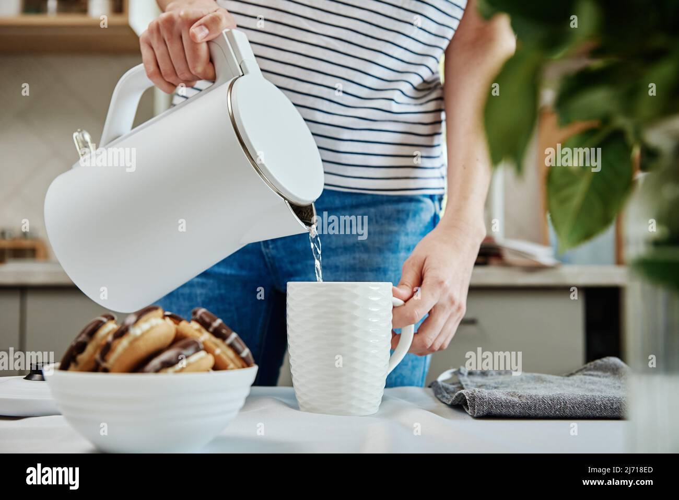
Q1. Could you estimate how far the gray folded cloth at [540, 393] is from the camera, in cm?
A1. 78 centimeters

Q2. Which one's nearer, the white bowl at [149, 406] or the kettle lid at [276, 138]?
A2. the white bowl

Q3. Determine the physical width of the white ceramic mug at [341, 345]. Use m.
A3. 0.10 meters

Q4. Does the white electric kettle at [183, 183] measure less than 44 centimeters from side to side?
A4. yes

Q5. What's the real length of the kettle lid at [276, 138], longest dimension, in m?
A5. 0.12 meters

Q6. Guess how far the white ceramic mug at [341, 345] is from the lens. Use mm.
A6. 755 millimeters

